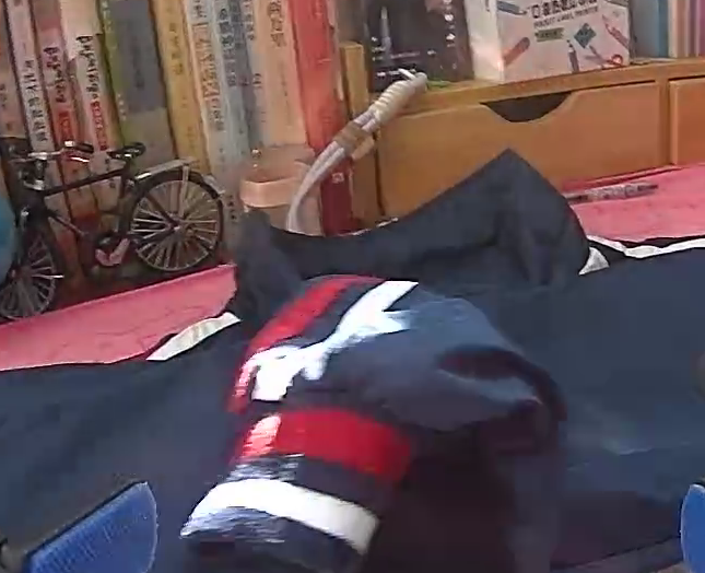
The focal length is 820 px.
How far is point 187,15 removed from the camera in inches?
19.80

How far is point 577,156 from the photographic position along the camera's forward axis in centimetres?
57.8

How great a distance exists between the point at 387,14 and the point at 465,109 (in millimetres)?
86

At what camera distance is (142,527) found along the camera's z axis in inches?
5.26

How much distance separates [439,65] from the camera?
561mm

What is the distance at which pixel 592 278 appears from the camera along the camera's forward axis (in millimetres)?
364

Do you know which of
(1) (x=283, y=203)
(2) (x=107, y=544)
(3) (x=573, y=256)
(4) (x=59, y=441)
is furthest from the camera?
(1) (x=283, y=203)

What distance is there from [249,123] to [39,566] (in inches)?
18.27

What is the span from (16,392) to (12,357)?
0.104 meters

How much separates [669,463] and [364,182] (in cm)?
33.0

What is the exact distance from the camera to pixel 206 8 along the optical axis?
503 millimetres

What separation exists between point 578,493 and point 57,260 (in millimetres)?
370

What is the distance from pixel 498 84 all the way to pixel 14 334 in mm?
354

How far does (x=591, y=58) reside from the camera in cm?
56.0

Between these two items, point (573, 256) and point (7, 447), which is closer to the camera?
point (7, 447)

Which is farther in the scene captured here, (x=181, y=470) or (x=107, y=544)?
(x=181, y=470)

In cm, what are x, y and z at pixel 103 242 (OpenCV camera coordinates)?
(-15.9, -2.8, 50.5)

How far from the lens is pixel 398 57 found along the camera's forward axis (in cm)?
55.1

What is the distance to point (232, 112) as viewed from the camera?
1.741 feet

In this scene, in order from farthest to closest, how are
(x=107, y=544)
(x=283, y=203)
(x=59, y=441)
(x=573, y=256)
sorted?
(x=283, y=203), (x=573, y=256), (x=59, y=441), (x=107, y=544)

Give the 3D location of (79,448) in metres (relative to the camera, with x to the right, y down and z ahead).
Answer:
(-0.104, 0.061, 0.295)

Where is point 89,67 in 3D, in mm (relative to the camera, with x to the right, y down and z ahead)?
(-167, -136, 483)

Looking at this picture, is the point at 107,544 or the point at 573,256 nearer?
the point at 107,544
